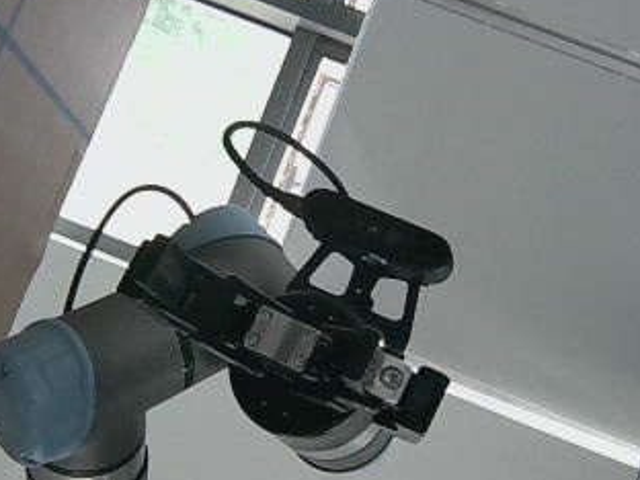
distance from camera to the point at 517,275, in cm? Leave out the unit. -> 264.4
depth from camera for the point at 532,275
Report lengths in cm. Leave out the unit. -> 264.3
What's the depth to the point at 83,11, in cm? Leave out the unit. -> 117.0
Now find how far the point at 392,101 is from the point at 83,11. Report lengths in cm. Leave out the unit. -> 160.5
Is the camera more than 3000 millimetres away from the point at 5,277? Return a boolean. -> False
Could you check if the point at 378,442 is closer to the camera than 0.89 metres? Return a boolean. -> True
